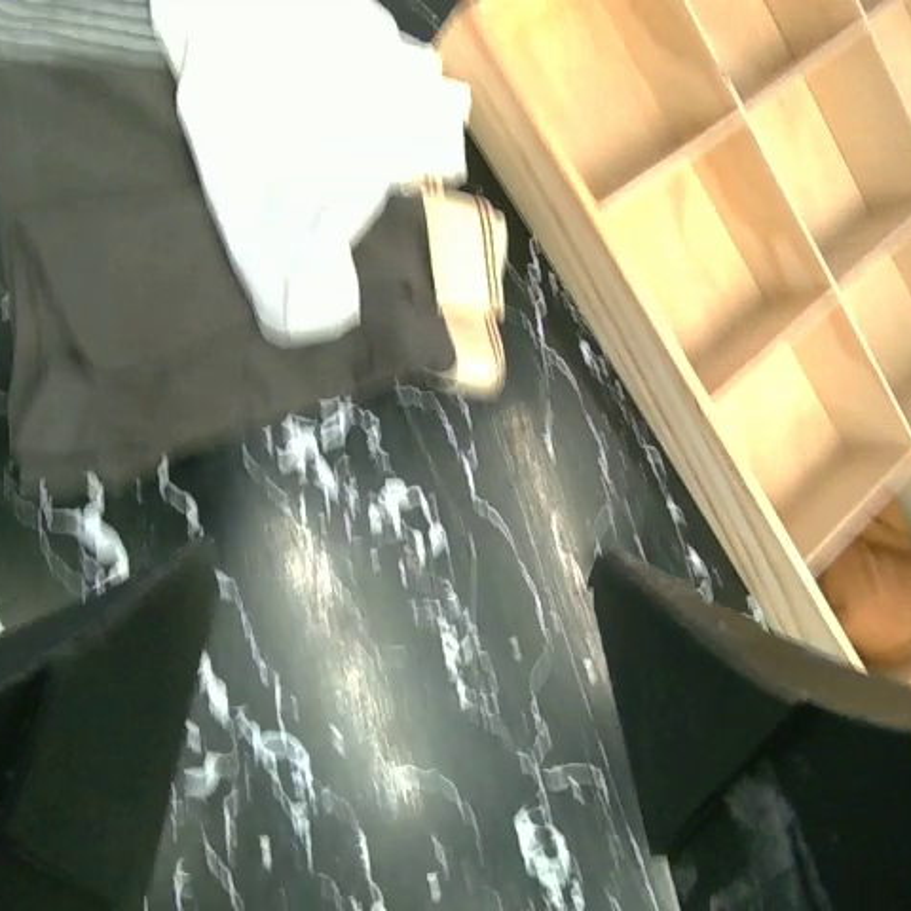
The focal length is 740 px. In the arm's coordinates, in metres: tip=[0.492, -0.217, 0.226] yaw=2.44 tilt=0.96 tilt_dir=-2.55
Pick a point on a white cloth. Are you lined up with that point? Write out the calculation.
White cloth: at (317, 112)
Spot straight below the gripper: (247, 522)
Gap right in the picture ~ 0.018 m
Gap up in the picture ~ 0.174 m
Picture right, in the arm's axes = (cos(yaw), sin(yaw)) = (cos(2.44), sin(2.44)) = (-0.764, 0.645)
Picture up, in the arm's axes = (-sin(yaw), cos(yaw)) = (-0.645, -0.764)
Move = gap right * picture right + gap up * picture up = 0.018 * (-0.764, 0.645) + 0.174 * (-0.645, -0.764) = (-0.126, -0.121) m
Goal = tip + move = (0.492, -0.217) + (-0.126, -0.121) = (0.366, -0.338) m
Length of the move = sqrt((-0.126)**2 + (-0.121)**2) = 0.175 m
Lined up (within 0.02 m)? 0.175 >= 0.02, so no
